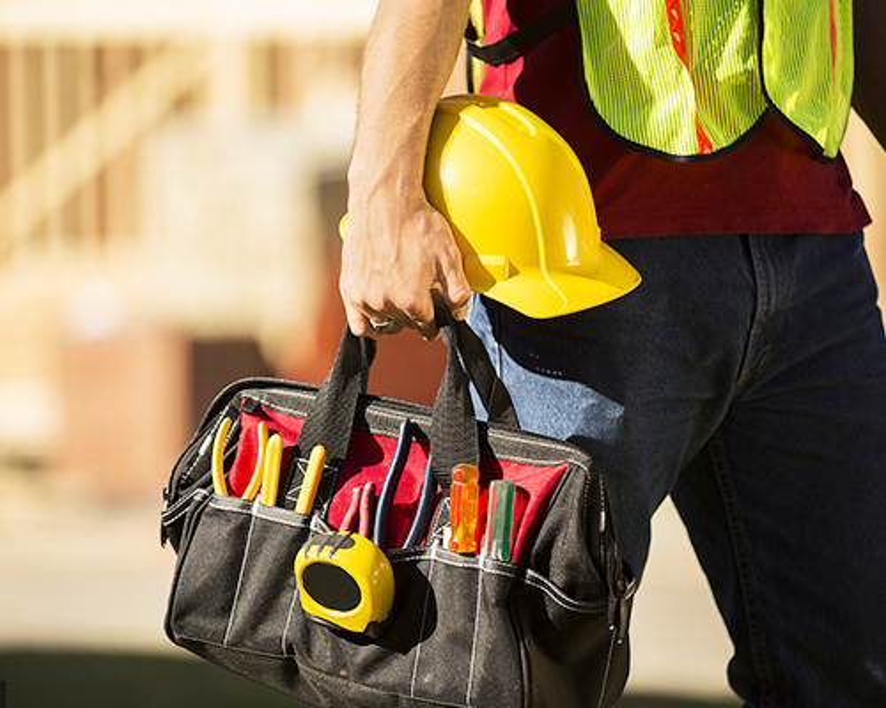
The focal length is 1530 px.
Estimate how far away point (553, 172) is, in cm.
124.2
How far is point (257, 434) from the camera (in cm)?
134.7
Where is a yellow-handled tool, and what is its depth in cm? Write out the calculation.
Location: (272, 469)
Opposite edges: (268, 505), (277, 434)
Apparent size = sqrt((277 - 268)^2 + (505 - 434)^2) = 72 px
Real size: about 6.1 cm
Depth = focal length * real size / apparent size = 1530 * 6.1 / 72 = 129.6 cm
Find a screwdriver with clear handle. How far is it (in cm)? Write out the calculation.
Location: (500, 521)
Opposite edges: (497, 560), (502, 480)
Apparent size = sqrt((502 - 497)^2 + (560 - 480)^2) = 80 px
Real size: about 6.4 cm
Depth = focal length * real size / apparent size = 1530 * 6.4 / 80 = 122.4 cm
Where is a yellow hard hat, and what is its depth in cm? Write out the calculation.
Location: (520, 209)
Opposite edges: (443, 100), (589, 307)
Apparent size = sqrt((589 - 443)^2 + (307 - 100)^2) = 253 px
Real size: about 20.6 cm
Depth = focal length * real size / apparent size = 1530 * 20.6 / 253 = 124.6 cm
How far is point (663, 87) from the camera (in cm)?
127.9
